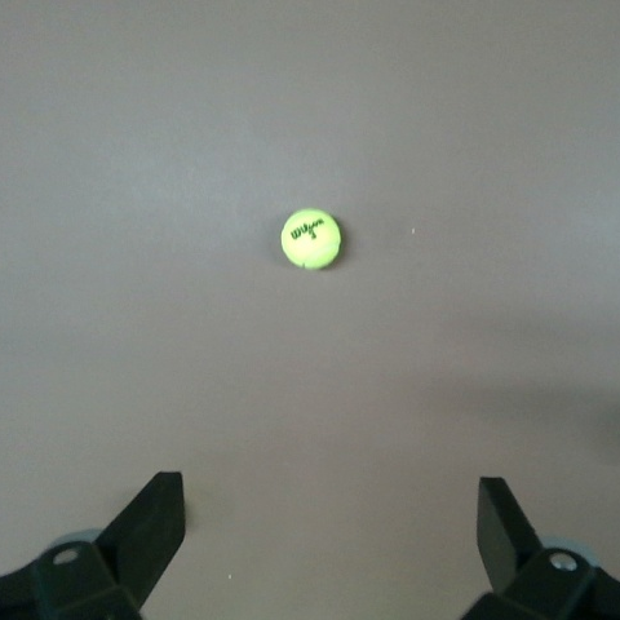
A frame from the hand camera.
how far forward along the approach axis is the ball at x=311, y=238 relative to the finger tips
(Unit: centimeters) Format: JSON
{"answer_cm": 41.1}
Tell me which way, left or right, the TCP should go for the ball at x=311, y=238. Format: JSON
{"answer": "left"}
